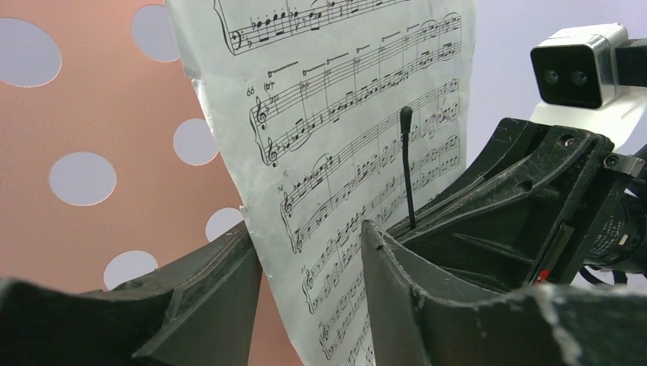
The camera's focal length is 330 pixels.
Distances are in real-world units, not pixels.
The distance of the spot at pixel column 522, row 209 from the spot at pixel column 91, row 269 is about 21.5 centimeters.
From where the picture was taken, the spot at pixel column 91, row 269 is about 13.2 centimeters away.
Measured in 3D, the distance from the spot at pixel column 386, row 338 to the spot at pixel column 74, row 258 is 11.9 centimeters.
